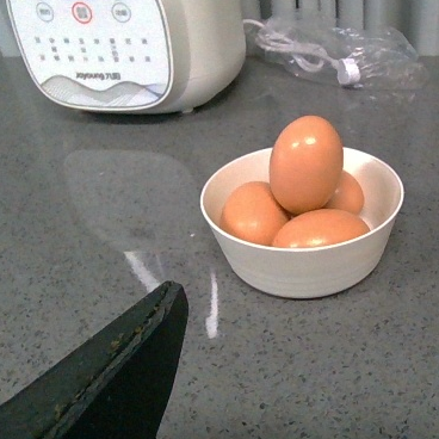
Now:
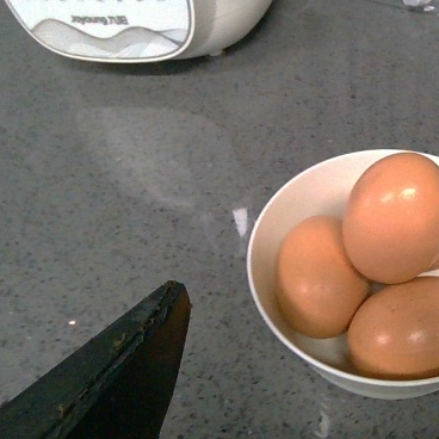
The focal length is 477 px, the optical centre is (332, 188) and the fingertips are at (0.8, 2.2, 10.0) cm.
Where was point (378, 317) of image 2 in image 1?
[291, 225]
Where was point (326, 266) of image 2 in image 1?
[257, 203]
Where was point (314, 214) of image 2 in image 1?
[252, 180]
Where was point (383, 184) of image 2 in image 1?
[292, 135]
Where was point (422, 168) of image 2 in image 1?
[319, 126]
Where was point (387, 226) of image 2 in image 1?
[295, 160]
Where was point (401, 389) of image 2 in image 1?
[303, 260]
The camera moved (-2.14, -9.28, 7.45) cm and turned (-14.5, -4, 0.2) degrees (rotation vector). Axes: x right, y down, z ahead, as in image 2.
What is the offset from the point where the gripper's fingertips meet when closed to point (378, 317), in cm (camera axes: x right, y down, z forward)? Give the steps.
Match in image 1: (291, 225)
Lens distortion: small
With the camera's turn undone = (291, 225) rotated by (14.5, 4, -0.2) degrees = (324, 103)
Parallax in y = 103 - 317 = -214 px
Pixels from centre = 103 - 188 = -85 px
Depth = (focal length · move down - pixels from centre · move ahead) / parallax = (477 · (-9.28) - (-85) · 7.45) / (-214) = (-4426.56 - (-633.25)) / (-214) = -3793.31 / (-214) = 17.7 cm
Right of the camera = (x - centre x) · depth / focal length = (378 - 332) · 17.7 / 477 = 1.7 cm
Down from the camera = (y - centre y) · depth / focal length = (317 - 188) · 17.7 / 477 = 4.8 cm
Offset = (right, down, depth) - fingertips = (1.7, 4.8, 17.7) - (0.8, 2.2, 10.0) = (0.9, 2.6, 7.7) cm
Would closing now pinch that exact spot? no
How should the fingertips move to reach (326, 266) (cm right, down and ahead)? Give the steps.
Match in image 1: (257, 203)
Lens distortion: small
With the camera's turn undone = (257, 203) rotated by (14.5, 4, -0.2) degrees = (289, 81)
Parallax in y = 81 - 266 = -185 px
Pixels from centre = 81 - 188 = -107 px
Depth = (focal length · move down - pixels from centre · move ahead) / parallax = (477 · (-9.28) - (-107) · 7.45) / (-185) = (-4426.56 - (-797.15)) / (-185) = -3629.41 / (-185) = 19.6 cm
Right of the camera = (x - centre x) · depth / focal length = (326 - 332) · 19.6 / 477 = -0.2 cm
Down from the camera = (y - centre y) · depth / focal length = (266 - 188) · 19.6 / 477 = 3.2 cm
Offset = (right, down, depth) - fingertips = (-0.2, 3.2, 19.6) - (0.8, 2.2, 10.0) = (-1.0, 1.0, 9.6) cm
Would closing now pinch that exact spot? no
